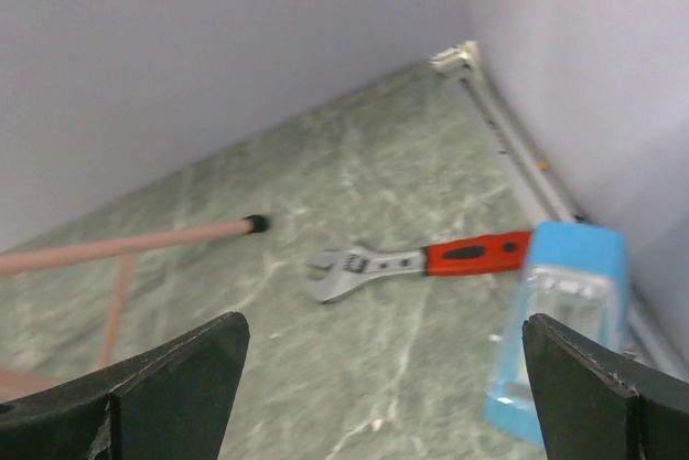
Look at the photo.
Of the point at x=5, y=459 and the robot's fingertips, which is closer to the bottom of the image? the point at x=5, y=459
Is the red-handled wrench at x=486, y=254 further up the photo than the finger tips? yes
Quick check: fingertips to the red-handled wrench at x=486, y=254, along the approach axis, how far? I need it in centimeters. 19.9 centimeters
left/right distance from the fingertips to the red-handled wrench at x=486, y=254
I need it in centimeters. right 7.9 centimeters
